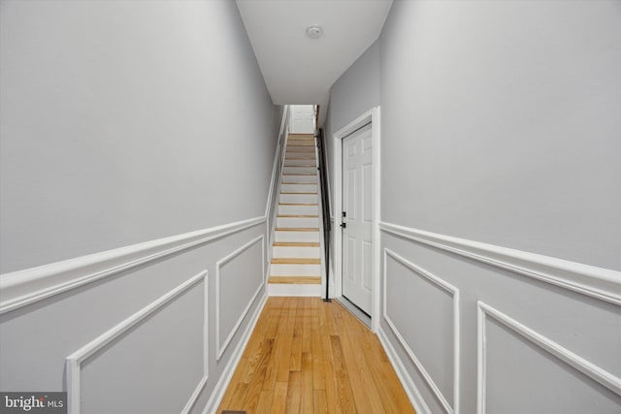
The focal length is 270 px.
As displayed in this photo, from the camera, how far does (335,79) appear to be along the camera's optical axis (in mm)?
3104

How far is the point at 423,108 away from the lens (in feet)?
4.73

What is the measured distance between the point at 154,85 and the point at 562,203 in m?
1.23

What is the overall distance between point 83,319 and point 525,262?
1119 millimetres

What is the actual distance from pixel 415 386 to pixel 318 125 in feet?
14.0

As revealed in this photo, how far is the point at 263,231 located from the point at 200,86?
1837 mm

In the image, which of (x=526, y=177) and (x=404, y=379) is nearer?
(x=526, y=177)

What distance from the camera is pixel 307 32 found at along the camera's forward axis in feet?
7.38

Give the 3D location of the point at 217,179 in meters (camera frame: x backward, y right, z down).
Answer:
(-1.51, -0.52, -0.15)

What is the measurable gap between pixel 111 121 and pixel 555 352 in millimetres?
1269

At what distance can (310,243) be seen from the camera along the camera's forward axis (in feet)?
11.9

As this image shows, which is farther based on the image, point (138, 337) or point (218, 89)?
point (218, 89)

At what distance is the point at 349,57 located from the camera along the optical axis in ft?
8.59

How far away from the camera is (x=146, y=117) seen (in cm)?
86

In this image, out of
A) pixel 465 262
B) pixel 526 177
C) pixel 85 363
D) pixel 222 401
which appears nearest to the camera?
pixel 85 363

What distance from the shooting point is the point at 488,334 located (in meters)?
0.92

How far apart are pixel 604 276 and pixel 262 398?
160 cm

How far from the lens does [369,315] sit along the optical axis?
2533 millimetres

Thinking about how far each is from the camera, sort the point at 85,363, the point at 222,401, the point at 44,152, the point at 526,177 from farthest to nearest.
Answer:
the point at 222,401 → the point at 526,177 → the point at 85,363 → the point at 44,152

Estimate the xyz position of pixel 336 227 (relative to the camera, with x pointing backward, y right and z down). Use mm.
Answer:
(-3074, 293, 233)

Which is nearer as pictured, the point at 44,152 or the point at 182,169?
the point at 44,152

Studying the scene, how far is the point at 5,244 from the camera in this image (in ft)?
1.51

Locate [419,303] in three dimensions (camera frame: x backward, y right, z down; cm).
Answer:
(-148, 60, 53)
